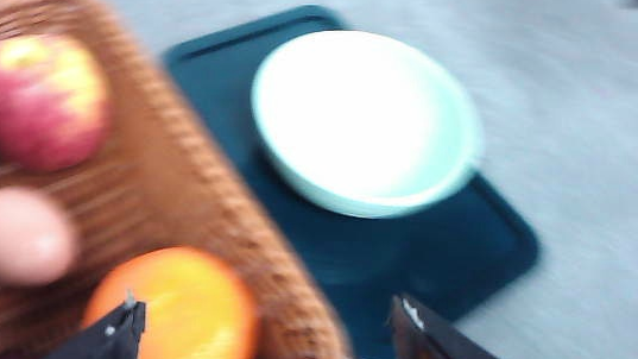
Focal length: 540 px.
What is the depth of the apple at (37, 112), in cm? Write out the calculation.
Physical span ≈ 7.5 cm
Endpoints: (31, 36), (42, 170)
Span in the image = √((42 - 31)² + (170 - 36)²) = 134 px
Distance from the camera = focal length × physical span / span in the image = 540 × 7.5 / 134 = 30.2 cm
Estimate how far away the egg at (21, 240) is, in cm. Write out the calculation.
Physical span ≈ 5.1 cm
Endpoints: (21, 187), (21, 284)
Span in the image = 284 - 187 = 97 px
Distance from the camera = focal length × physical span / span in the image = 540 × 5.1 / 97 = 28.4 cm
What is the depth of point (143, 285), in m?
0.25
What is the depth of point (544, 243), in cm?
38.3
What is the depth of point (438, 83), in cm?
37.1
